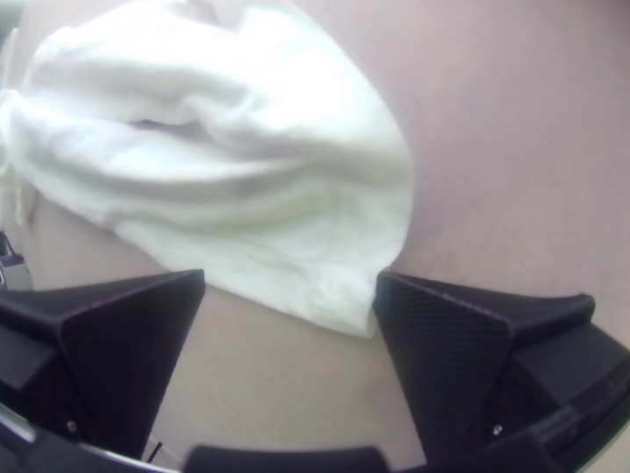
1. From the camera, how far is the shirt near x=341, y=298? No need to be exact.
12 centimeters
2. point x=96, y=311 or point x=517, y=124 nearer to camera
Point x=96, y=311
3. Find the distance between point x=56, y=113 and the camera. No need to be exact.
14 centimeters
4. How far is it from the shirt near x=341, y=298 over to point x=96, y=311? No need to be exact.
9 centimeters
